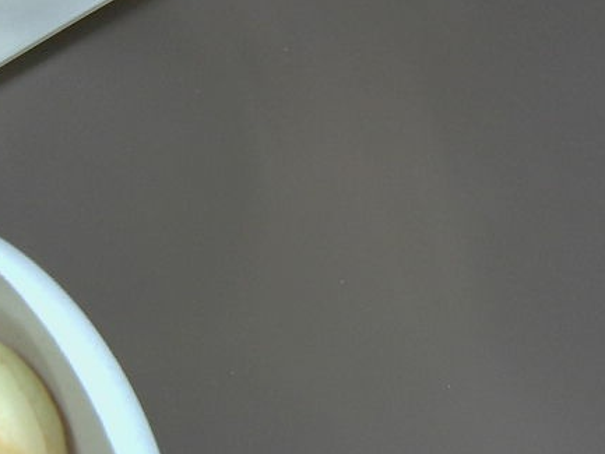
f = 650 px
the point at (249, 443) camera depth: 44 cm
camera-to-point at (587, 152) distance: 32 cm
depth of the point at (169, 39): 42 cm
